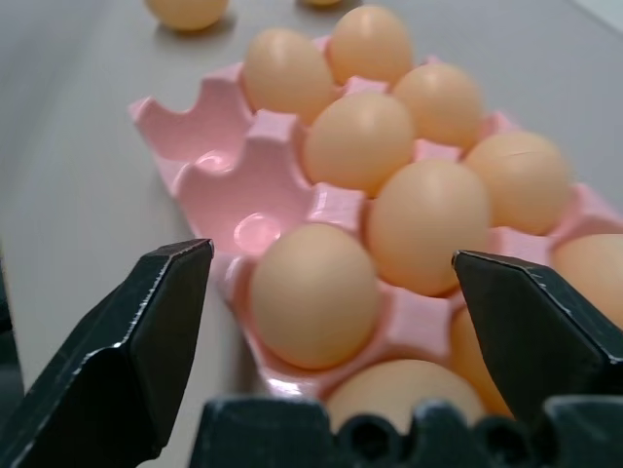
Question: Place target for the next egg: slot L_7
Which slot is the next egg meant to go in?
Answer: Slot L_7

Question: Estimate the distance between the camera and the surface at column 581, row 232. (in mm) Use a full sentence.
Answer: The surface at column 581, row 232 lies at roughly 134 mm from the camera.

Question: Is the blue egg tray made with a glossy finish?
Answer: It does look glossy, but the tray is pink, not blue.

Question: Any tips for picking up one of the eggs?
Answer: Close the fingers slowly with light force around its sides, since the shell could crack.

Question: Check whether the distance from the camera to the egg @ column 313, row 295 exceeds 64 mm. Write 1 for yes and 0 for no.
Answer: 1

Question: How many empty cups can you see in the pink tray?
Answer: Two empty cups are visible, both toward the left side.

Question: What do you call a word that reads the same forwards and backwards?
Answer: A palindrome

